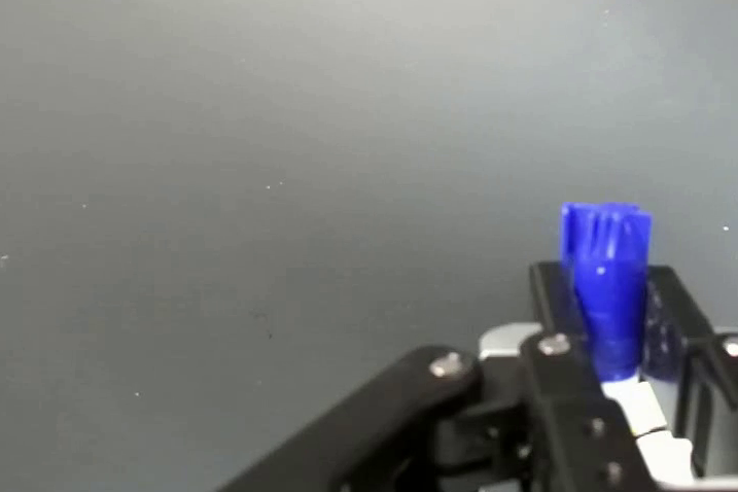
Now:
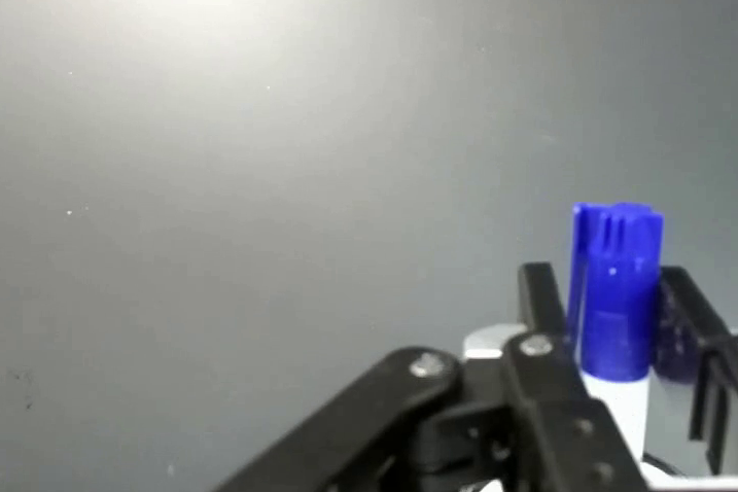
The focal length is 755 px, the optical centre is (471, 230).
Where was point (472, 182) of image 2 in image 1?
[599, 147]
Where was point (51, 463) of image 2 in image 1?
[296, 374]
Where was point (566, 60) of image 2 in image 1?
[688, 18]
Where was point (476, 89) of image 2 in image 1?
[601, 54]
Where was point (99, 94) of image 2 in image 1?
[272, 77]
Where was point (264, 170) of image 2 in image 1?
[418, 142]
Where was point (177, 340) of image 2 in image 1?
[369, 286]
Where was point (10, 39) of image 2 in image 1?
[189, 28]
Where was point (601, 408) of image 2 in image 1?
on the gripper
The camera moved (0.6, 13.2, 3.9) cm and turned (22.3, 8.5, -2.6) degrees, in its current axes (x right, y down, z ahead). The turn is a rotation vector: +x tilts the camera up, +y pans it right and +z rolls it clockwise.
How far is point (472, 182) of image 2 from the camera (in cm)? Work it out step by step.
In image 1: (599, 147)
Lens distortion: small
Without the rotation = (599, 147) rotated by (-22.3, -8.5, 2.6) degrees = (484, 450)
Parallax in y = 450 - 182 = 268 px
Pixels from centre = 450 - 230 = 220 px
Depth = (focal length · move down - pixels from centre · move ahead) / parallax = (755 · 13.2 - 220 · 3.9) / 268 = (9966 - 858) / 268 = 9108 / 268 = 34.0 cm
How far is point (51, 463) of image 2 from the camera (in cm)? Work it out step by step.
In image 1: (296, 374)
Lens distortion: small
Without the rotation = (296, 374) rotated by (-22.3, -8.5, 2.6) degrees = (113, 728)
Parallax in y = 728 - 463 = 265 px
Pixels from centre = 728 - 230 = 498 px
Depth = (focal length · move down - pixels from centre · move ahead) / parallax = (755 · 13.2 - 498 · 3.9) / 265 = (9966 - 1942.2) / 265 = 8023.8 / 265 = 30.3 cm
